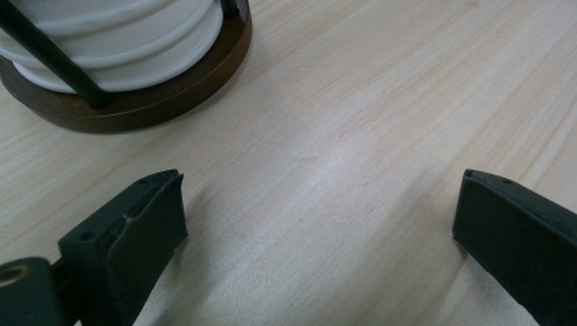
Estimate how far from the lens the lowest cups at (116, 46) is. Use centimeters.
10.0
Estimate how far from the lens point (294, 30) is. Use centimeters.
15.0
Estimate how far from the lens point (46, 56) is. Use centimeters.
9.0
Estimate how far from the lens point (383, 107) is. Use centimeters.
12.8
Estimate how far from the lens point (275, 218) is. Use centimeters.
10.7
